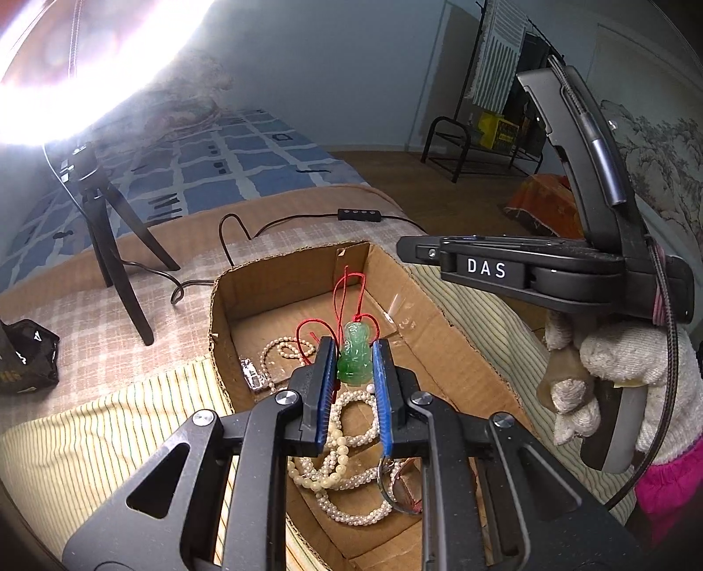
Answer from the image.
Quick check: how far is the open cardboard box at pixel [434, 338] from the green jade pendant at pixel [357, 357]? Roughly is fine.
0.14 meters.

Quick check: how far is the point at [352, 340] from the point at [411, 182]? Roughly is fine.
1.49 meters.

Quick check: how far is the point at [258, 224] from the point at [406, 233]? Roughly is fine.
0.23 meters.

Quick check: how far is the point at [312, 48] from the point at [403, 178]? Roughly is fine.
0.95 meters.

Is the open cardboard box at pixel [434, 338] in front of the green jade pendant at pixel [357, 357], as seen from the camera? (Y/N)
N.

